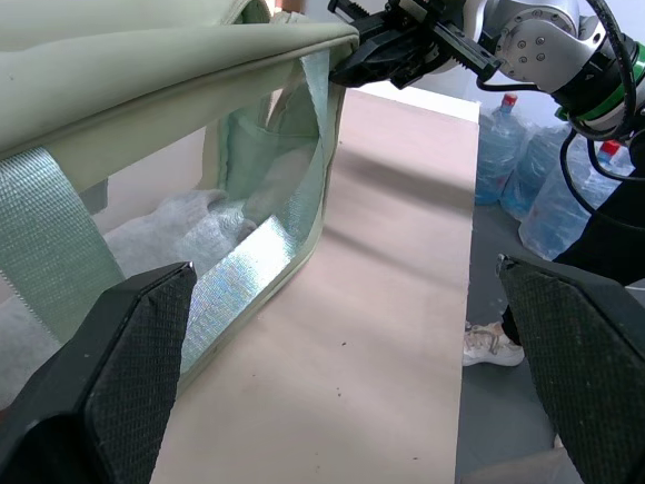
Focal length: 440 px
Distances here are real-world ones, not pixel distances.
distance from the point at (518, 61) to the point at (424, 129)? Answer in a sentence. I get 22.2 cm.
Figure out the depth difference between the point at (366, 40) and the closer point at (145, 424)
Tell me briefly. Something like 18.5 cm.
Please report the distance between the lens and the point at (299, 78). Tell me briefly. Somewhere near 21.0 cm.
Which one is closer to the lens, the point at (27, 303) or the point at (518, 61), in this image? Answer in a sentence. That would be the point at (27, 303).
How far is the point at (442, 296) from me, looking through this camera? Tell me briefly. Roughly 30.2 cm from the viewpoint.
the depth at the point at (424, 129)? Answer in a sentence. I'd estimate 53.7 cm.
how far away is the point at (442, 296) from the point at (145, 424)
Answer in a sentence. I get 25.7 cm.
